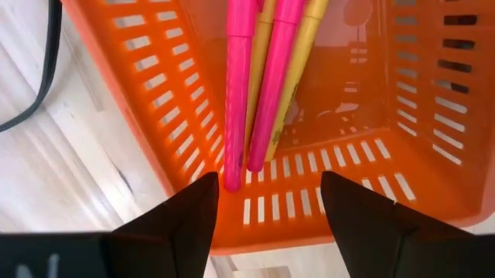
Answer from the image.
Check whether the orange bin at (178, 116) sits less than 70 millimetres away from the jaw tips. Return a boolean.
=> true
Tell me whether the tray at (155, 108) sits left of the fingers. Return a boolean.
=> true
